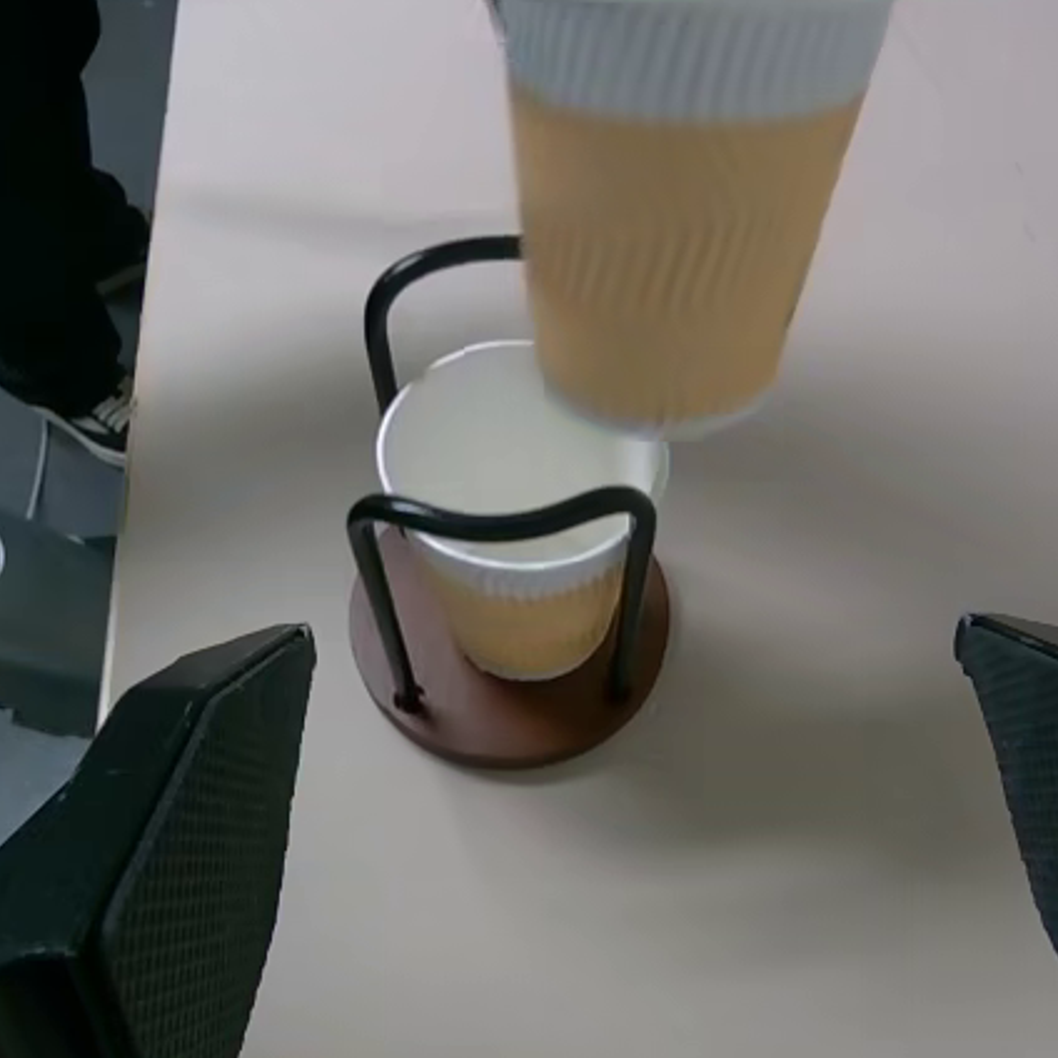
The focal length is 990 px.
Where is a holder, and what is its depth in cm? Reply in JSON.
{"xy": [475, 719], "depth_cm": 29.2}
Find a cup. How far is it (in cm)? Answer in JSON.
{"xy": [475, 435], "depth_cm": 26.9}
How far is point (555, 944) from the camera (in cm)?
26.9
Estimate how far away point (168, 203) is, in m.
0.427
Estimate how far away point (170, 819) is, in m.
0.068
